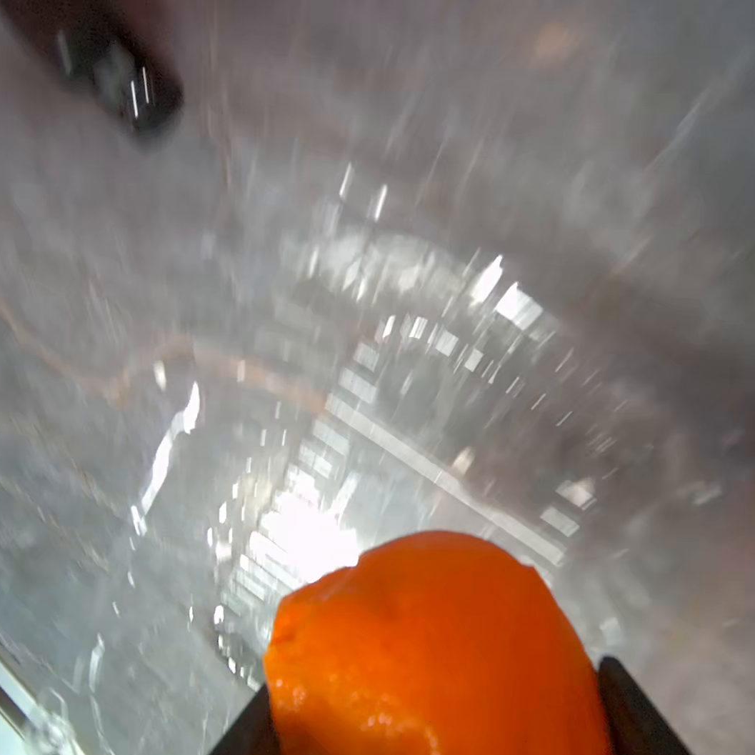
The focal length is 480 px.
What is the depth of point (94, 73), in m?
0.195
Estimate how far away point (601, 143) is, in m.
0.192
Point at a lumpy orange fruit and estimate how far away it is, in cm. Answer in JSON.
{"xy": [441, 712], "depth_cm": 6.3}
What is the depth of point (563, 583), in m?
0.196
